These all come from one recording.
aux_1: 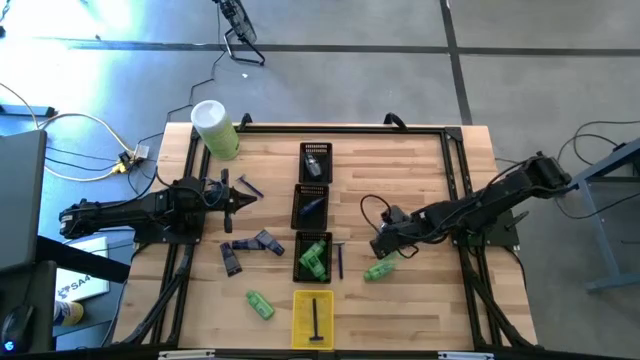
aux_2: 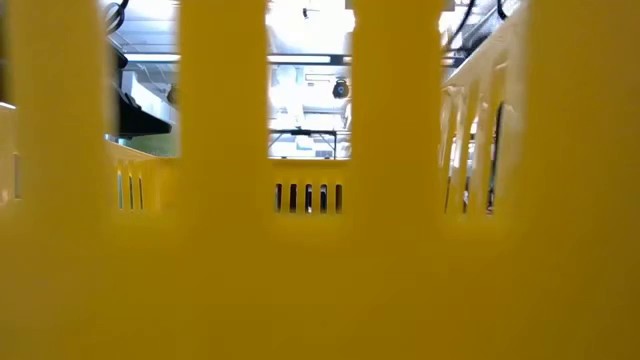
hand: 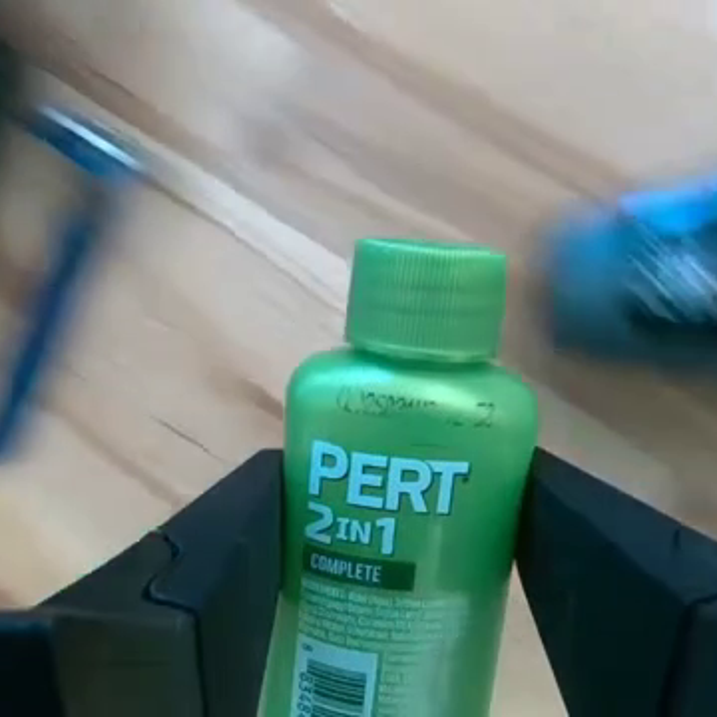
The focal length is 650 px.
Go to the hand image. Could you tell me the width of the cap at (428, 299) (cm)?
2.1 cm
